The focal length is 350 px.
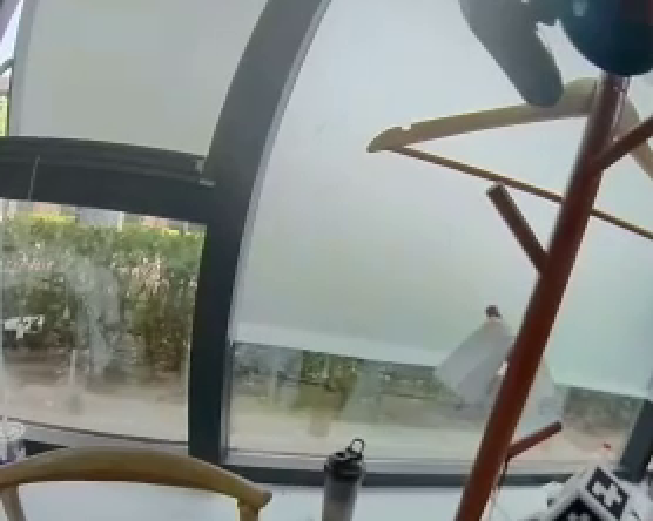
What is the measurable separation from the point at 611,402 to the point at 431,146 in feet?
3.983

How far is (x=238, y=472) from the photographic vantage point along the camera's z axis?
2.804 feet

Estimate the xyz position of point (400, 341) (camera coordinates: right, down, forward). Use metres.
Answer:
(0.195, 0.216, 0.955)

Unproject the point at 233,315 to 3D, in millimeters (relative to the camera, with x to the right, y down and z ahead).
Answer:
(-208, 115, 835)

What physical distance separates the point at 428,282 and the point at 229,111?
61.6cm

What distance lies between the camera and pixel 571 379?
3.321 feet

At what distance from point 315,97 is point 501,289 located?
71.3 centimetres

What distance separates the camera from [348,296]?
0.940 meters

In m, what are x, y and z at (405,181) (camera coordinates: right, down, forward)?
(0.191, -0.207, 0.945)

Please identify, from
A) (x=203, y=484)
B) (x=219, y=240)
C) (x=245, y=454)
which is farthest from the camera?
(x=245, y=454)

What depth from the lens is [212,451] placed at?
0.791 m

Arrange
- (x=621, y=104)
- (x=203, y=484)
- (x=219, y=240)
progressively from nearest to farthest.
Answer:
(x=621, y=104), (x=203, y=484), (x=219, y=240)

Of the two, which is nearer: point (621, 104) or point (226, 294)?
point (621, 104)

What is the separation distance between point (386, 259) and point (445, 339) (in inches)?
11.23

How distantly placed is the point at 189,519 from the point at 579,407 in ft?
4.401

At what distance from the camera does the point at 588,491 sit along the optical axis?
8.25 inches

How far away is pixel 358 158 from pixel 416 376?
24.28 inches

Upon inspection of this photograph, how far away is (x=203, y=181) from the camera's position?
79.9cm

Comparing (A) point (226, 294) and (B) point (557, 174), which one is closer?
(A) point (226, 294)

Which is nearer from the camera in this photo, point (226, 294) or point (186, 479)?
point (186, 479)

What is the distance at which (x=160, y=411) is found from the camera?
2.966 ft

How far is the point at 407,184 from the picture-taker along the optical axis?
94.6cm

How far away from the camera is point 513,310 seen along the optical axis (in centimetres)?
98.2
